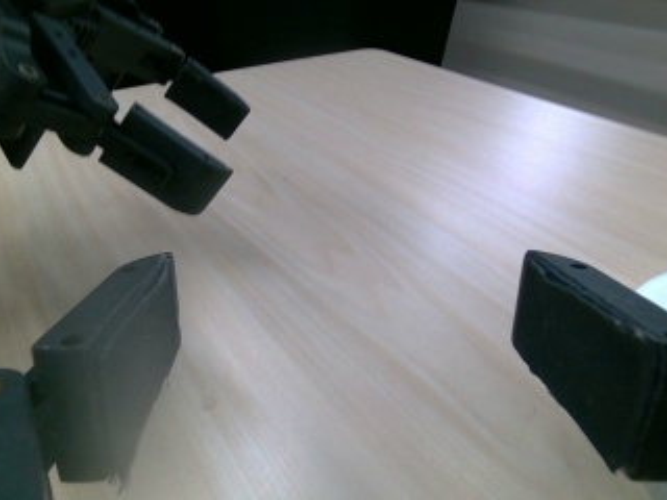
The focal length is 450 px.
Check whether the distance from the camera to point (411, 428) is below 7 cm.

no

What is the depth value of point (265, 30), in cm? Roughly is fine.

140 cm

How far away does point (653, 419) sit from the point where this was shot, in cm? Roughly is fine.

7 cm

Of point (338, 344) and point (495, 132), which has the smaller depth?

point (338, 344)

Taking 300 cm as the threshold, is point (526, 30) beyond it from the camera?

no

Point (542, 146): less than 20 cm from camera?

no

